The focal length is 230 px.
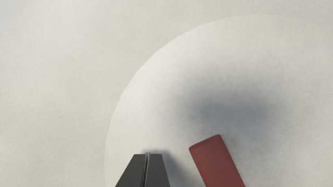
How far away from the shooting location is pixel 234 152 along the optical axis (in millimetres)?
110

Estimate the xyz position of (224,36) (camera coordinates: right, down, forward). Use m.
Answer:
(0.028, -0.027, 0.108)

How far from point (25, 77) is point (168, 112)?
2.66 inches

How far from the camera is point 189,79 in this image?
0.110m

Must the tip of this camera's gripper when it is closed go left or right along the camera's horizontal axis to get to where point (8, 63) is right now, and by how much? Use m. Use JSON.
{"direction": "left", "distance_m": 0.062}

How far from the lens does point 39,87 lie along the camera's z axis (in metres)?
0.104

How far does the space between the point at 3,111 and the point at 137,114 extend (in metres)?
0.060

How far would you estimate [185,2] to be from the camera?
104 millimetres

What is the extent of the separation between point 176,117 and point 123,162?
36 millimetres

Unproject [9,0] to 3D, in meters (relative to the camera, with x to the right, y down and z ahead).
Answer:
(-0.082, -0.049, 0.118)

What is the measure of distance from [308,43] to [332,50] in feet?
0.036

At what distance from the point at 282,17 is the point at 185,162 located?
0.273ft

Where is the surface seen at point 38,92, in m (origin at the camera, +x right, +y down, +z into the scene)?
(-0.059, 0.000, 0.104)

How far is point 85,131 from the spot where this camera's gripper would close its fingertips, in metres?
0.035

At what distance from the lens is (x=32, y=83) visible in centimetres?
10.3

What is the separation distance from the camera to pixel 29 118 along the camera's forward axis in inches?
4.13

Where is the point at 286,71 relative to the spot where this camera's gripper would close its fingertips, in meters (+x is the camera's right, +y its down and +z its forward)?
(0.065, -0.042, 0.002)

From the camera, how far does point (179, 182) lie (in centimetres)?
11.3

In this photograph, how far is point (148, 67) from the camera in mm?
111

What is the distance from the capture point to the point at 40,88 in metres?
0.104

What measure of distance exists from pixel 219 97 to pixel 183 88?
0.018 m
